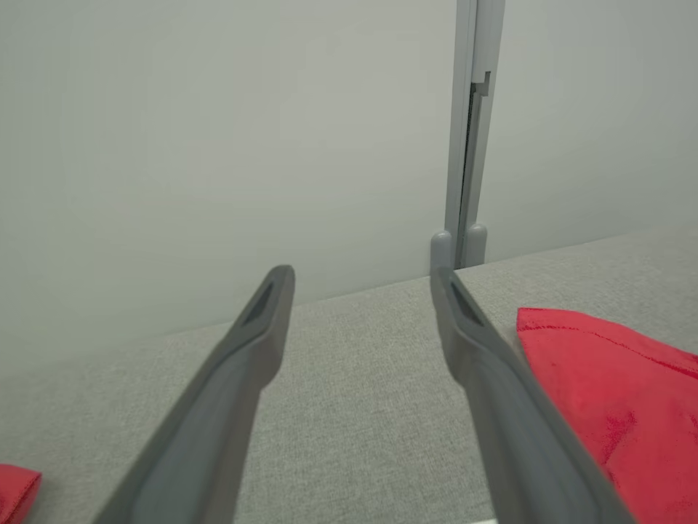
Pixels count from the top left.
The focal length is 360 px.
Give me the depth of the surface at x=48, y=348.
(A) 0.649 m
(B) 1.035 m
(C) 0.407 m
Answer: (A)
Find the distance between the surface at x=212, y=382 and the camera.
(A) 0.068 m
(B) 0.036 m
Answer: (A)
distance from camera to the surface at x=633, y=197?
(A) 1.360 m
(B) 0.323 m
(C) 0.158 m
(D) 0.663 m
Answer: (D)
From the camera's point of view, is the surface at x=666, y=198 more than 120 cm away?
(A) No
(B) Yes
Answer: (A)
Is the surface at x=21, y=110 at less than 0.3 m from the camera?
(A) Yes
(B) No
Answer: (B)
